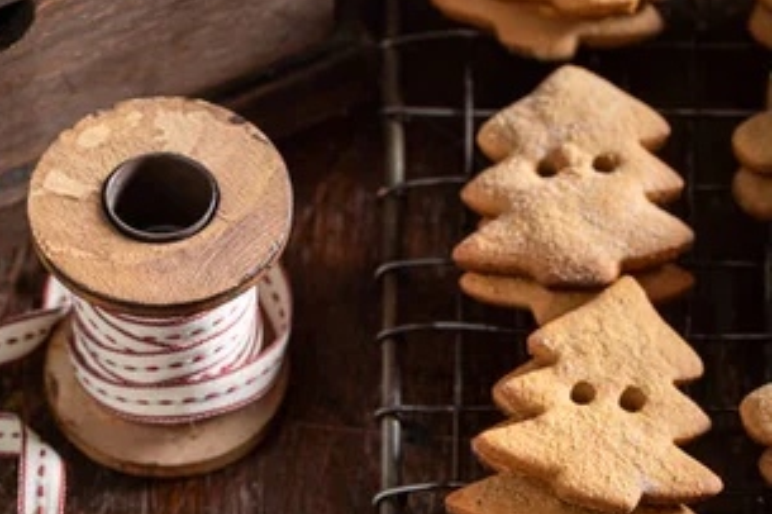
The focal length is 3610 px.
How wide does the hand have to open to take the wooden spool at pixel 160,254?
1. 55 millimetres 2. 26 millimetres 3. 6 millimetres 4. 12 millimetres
1
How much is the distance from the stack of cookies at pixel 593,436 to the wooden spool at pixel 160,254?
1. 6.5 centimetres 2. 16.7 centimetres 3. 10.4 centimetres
3
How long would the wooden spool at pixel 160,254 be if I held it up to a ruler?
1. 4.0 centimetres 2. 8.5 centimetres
2
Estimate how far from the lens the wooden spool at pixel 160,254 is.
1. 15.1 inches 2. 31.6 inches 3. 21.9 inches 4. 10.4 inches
2
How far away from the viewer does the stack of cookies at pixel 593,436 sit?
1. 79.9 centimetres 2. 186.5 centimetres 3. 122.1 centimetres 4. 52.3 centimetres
1
